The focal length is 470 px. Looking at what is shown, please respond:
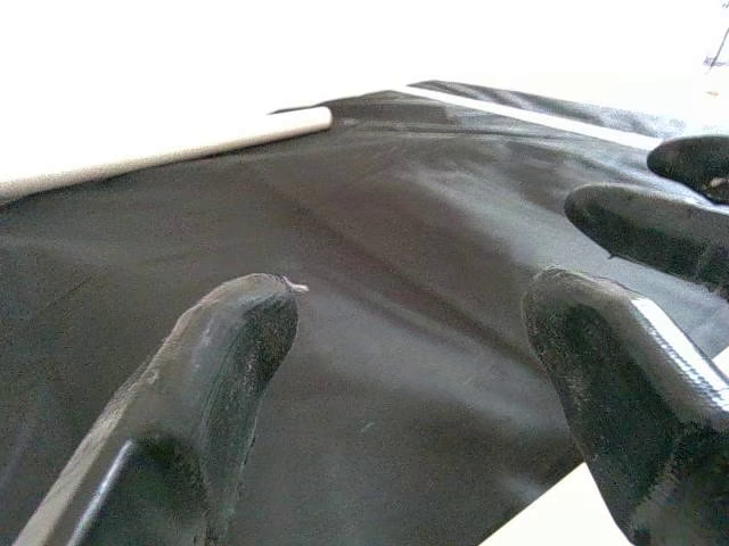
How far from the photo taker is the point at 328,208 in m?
0.35

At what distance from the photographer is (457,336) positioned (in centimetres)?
24.2

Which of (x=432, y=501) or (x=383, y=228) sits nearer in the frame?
(x=432, y=501)

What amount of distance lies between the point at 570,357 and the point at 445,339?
0.16m

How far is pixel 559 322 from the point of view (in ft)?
0.28

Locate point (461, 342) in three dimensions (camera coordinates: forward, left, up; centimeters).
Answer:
(23.8, -4.8, -3.6)

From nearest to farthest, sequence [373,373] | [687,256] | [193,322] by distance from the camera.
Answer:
[193,322] < [687,256] < [373,373]

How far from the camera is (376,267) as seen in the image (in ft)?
0.96

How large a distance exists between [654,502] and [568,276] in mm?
39

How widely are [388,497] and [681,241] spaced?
0.451ft

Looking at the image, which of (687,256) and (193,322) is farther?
(687,256)

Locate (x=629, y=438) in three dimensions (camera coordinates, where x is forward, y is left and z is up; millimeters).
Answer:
(67, -38, -24)

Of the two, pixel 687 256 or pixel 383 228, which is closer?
pixel 687 256

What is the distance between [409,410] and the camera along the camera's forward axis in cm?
20.5

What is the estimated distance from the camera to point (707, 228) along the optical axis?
0.14 metres

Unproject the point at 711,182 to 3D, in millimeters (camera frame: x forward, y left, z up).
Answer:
(196, -147, 38)

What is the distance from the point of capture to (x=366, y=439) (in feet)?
0.64

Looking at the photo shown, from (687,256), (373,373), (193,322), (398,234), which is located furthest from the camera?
(398,234)

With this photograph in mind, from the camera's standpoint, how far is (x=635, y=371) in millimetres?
66

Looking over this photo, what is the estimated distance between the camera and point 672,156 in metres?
0.21

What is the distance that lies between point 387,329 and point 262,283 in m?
0.16

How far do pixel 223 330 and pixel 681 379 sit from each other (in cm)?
6.4

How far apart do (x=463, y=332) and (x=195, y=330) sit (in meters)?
0.19
